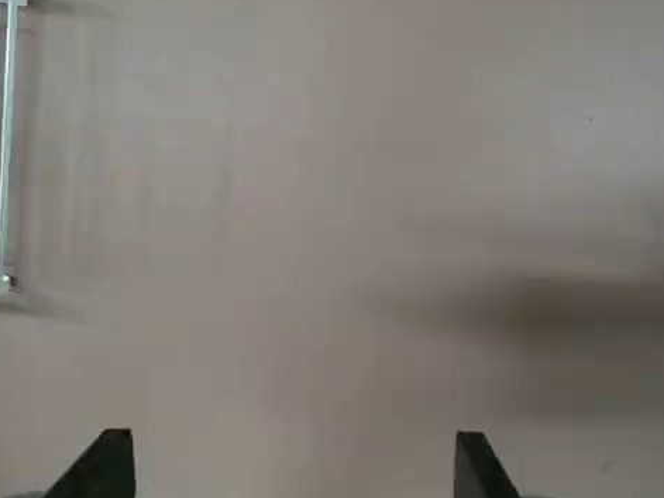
Is the point at x=126, y=167 nearer than 100 cm to the camera or not? Answer yes or no.

Yes

What is the depth value of the point at x=365, y=387 (centimetres)? Number only.

62.2

What's the depth of the point at x=471, y=274 in this frame (centimetres)? Number only.

59.8

Estimate the distance between the camera and the point at x=72, y=225. In centimetres, please. Number only.

59.5

Tell me how far into the scene the point at x=536, y=109 sits, measured from the camera. In centimetres, please. Number only.

56.7

